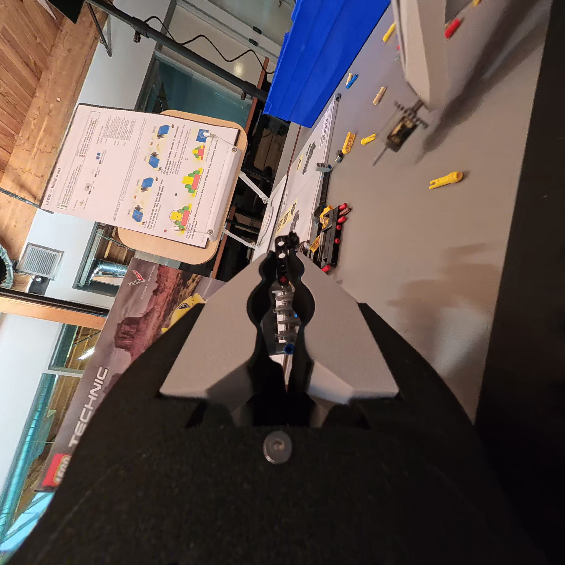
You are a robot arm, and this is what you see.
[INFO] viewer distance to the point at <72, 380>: 388.5 centimetres
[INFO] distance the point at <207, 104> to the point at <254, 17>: 163.4 centimetres
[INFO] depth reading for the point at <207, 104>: 408.1 centimetres
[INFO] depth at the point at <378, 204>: 20.5 centimetres
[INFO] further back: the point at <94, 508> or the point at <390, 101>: the point at <390, 101>
